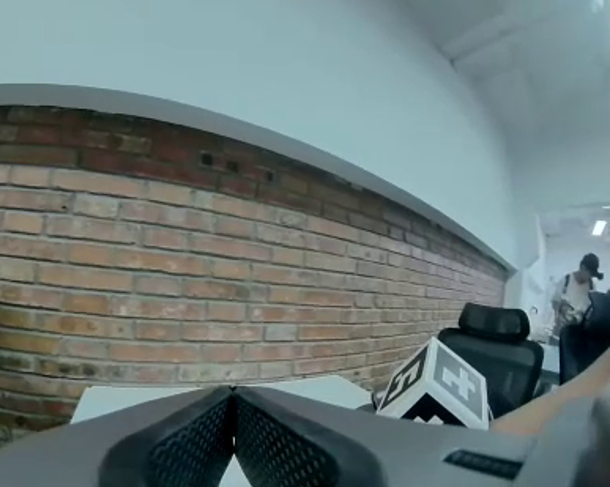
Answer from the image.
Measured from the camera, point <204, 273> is 56.7 cm away.
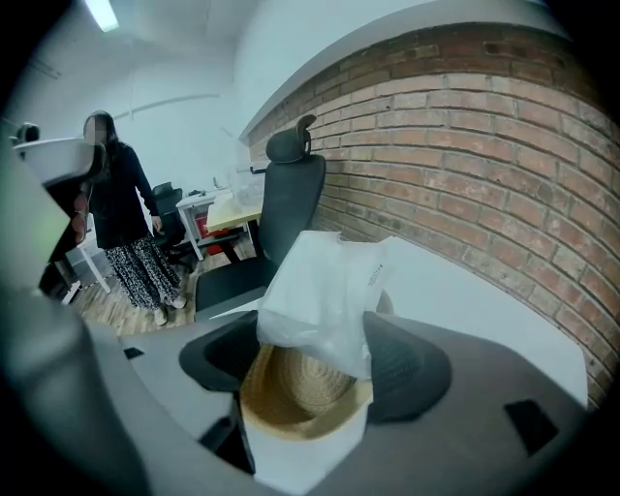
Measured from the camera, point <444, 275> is 29.8 cm away.
